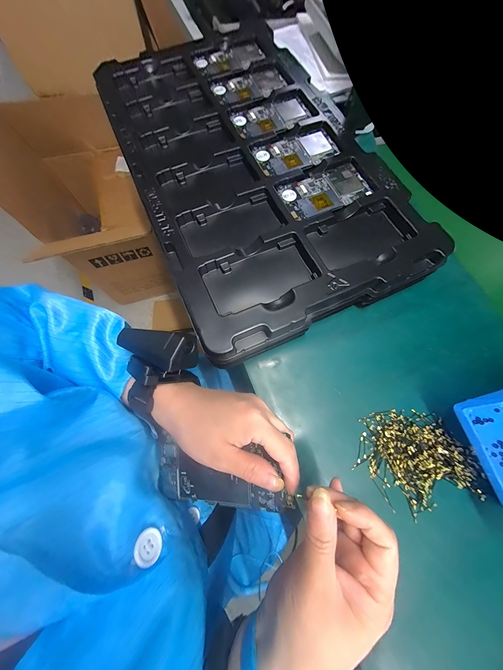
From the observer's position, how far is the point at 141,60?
1.273 ft

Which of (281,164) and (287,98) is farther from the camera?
(287,98)

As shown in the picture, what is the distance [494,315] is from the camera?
30.3cm

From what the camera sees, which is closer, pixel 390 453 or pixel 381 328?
pixel 390 453

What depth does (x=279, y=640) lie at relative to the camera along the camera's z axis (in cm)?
12.3

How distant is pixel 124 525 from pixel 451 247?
42.1cm

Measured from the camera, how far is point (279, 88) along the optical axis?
0.36m

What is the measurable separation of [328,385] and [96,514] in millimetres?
238

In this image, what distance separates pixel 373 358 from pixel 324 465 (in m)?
0.14

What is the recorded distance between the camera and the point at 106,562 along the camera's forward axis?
0.13m

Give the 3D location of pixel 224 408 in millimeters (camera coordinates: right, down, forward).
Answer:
(-22, 59, 168)

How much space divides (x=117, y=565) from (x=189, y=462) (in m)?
0.08

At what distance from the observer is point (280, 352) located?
0.27 metres

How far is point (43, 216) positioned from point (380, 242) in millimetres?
1072

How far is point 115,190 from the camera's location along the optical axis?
0.78 metres

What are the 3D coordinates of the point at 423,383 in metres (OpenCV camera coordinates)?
(0.215, 0.061, 0.265)

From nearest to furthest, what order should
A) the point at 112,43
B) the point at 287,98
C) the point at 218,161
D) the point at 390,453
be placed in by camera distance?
the point at 390,453, the point at 218,161, the point at 287,98, the point at 112,43

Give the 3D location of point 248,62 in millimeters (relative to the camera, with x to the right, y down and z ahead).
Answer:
(-6, -494, 382)

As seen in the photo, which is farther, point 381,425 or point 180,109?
point 180,109

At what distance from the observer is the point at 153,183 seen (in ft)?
0.99

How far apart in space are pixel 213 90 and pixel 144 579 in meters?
0.62

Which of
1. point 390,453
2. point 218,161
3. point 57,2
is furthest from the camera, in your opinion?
point 57,2

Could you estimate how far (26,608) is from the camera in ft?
0.33
